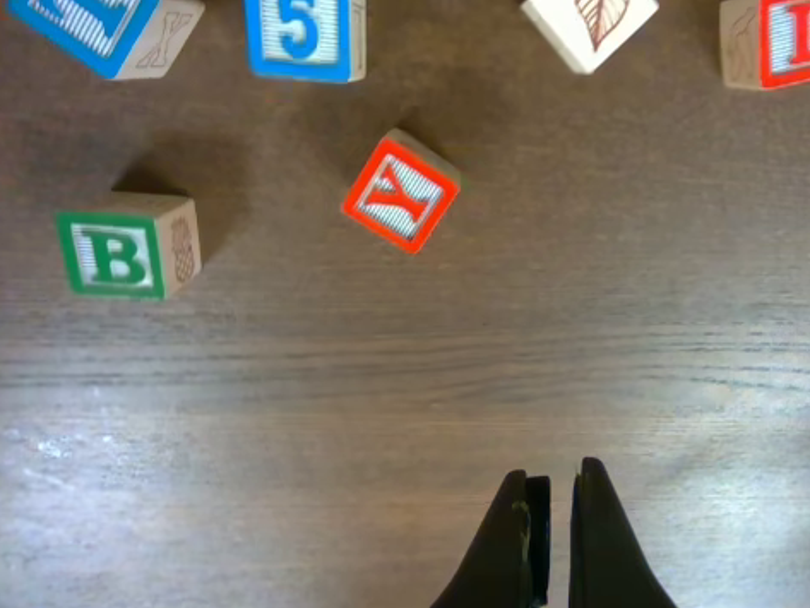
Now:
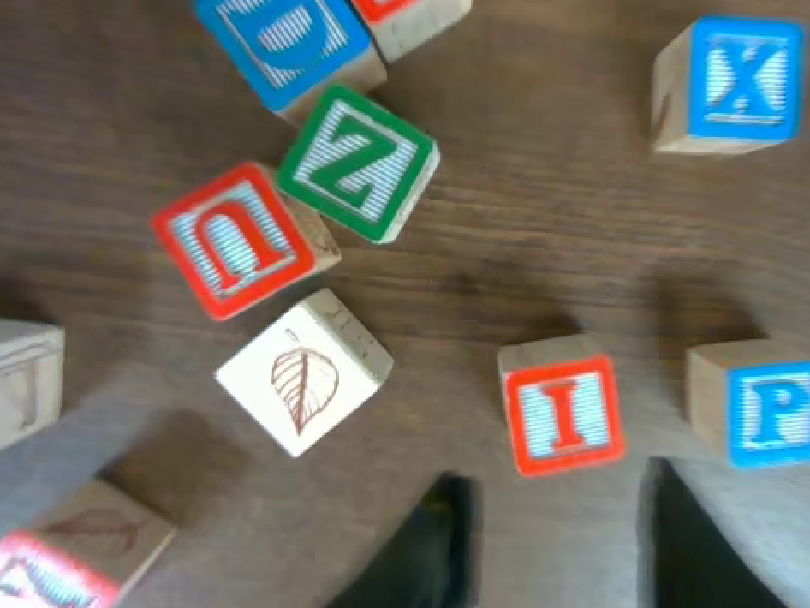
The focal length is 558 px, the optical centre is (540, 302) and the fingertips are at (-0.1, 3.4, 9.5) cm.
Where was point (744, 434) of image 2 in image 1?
out of view
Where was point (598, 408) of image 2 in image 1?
out of view
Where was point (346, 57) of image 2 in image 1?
out of view
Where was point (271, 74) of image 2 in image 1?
out of view
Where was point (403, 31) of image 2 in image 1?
out of view
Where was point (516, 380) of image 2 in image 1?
[766, 1]
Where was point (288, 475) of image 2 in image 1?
[545, 124]
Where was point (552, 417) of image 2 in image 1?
[792, 35]
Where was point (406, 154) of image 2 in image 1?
out of view
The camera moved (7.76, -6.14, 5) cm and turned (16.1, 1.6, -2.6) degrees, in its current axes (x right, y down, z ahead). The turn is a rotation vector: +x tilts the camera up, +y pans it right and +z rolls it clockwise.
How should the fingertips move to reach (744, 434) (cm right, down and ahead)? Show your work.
Match in image 1: out of view, so can't triangulate
Depth ≈ 16.0 cm
Right of the camera = (x − centre x) × depth ÷ focal length = (744 − 540) × 16.0 ÷ 558 = 5.8 cm
Down from the camera = (y − centre y) × depth ÷ focal length = (434 − 302) × 16.0 ÷ 558 = 3.8 cm
From the fingertips = (right, down, depth) − fingertips = (5.8, 3.8, 16.0) − (-0.1, 3.4, 9.5) = (5.9, 0.4, 6.5) cm
Between the fingers? no
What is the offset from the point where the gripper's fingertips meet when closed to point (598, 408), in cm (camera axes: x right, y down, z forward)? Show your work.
Match in image 1: out of view, so can't triangulate
Depth ≈ 15.3 cm
Right of the camera = (x − centre x) × depth ÷ focal length = (598 − 540) × 15.3 ÷ 558 = 1.6 cm
Down from the camera = (y − centre y) × depth ÷ focal length = (408 − 302) × 15.3 ÷ 558 = 2.9 cm
From the fingertips = (right, down, depth) − fingertips = (1.6, 2.9, 15.3) − (-0.1, 3.4, 9.5) = (1.7, -0.5, 5.8) cm
Between the fingers? no
